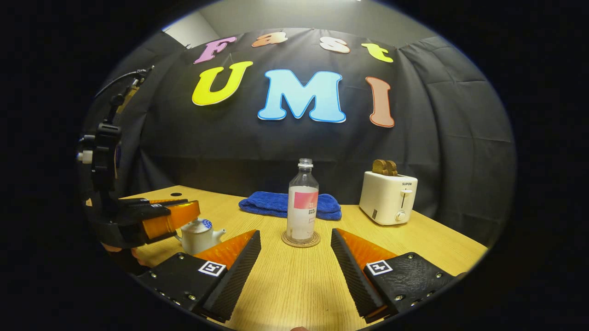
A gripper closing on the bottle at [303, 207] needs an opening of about 5.1 centimetres.
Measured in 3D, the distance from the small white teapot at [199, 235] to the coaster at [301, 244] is 19.6 centimetres.
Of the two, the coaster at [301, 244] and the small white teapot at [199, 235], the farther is the coaster.
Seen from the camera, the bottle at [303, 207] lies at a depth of 24.8 centimetres.
